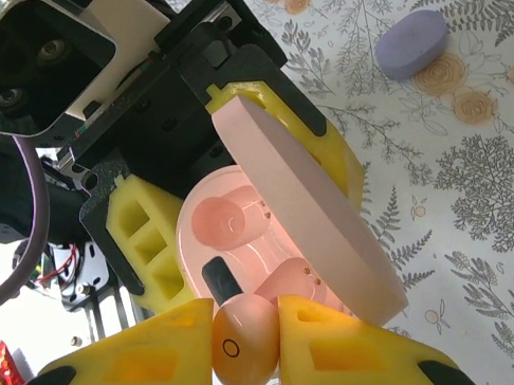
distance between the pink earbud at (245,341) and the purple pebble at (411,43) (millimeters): 310
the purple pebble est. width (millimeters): 60
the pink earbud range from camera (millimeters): 83
